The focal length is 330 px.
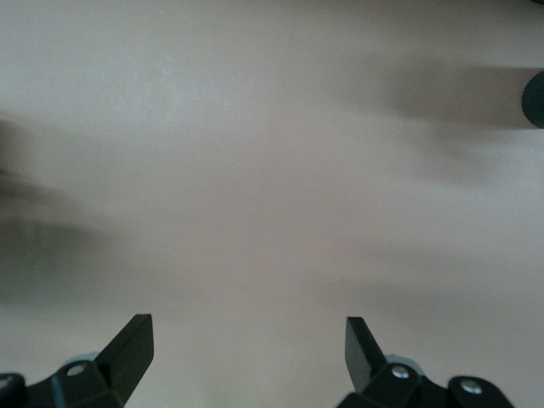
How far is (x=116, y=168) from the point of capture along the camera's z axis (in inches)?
23.74

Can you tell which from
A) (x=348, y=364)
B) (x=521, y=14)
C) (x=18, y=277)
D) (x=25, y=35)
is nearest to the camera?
(x=348, y=364)

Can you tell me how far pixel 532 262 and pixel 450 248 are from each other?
0.144 meters

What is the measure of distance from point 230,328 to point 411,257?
367 mm

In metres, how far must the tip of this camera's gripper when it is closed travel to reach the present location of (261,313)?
0.488

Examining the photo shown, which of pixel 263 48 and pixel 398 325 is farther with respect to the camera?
pixel 398 325

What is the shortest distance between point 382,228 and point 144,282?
461 millimetres

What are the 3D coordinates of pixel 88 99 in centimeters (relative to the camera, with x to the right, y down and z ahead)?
(-33.3, -19.0, 58.6)

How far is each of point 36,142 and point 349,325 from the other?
0.681 metres

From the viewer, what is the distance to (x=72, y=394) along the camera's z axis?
0.324ft

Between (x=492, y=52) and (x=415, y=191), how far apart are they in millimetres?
252

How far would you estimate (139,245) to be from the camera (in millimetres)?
624

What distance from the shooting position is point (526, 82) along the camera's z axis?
53.1 centimetres

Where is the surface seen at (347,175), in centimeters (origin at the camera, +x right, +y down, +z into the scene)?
(12.8, -5.2, 57.5)

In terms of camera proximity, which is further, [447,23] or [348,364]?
[447,23]

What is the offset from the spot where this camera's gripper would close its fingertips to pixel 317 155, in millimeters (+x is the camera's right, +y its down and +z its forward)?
(86, -147, 410)

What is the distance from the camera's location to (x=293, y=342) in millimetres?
634

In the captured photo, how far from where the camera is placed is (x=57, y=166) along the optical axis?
0.610 m

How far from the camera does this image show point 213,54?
0.559 meters

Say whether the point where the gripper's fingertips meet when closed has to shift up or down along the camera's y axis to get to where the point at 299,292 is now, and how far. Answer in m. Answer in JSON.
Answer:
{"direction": "down", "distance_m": 0.104}

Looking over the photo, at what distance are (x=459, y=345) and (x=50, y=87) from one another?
0.889m

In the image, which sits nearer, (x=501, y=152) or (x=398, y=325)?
(x=501, y=152)

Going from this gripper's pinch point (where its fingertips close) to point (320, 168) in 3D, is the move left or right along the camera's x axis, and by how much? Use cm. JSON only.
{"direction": "right", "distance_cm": 9.1}

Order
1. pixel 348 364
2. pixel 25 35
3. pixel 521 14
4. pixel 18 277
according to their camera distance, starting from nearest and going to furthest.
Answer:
1. pixel 348 364
2. pixel 521 14
3. pixel 25 35
4. pixel 18 277

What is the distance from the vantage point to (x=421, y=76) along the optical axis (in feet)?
1.773

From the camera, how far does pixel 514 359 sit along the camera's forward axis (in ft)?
1.994

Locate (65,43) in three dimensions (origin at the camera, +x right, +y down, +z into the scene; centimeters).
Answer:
(-36.8, -28.5, 57.3)
